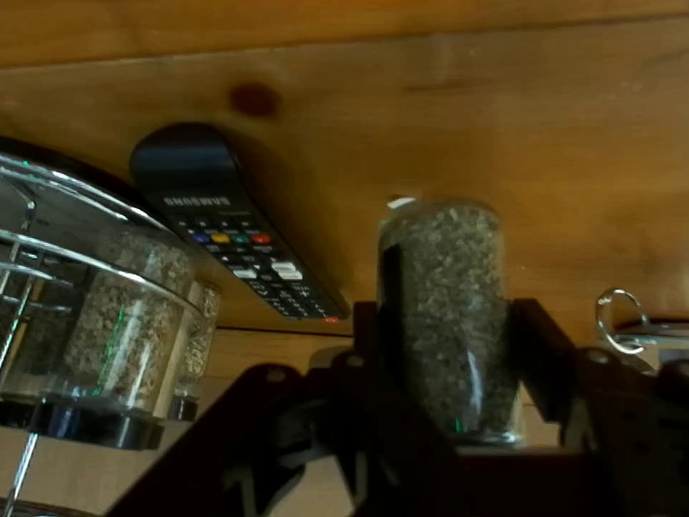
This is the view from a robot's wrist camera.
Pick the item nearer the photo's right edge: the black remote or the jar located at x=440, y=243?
the jar
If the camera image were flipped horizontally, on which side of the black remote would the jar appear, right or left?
left
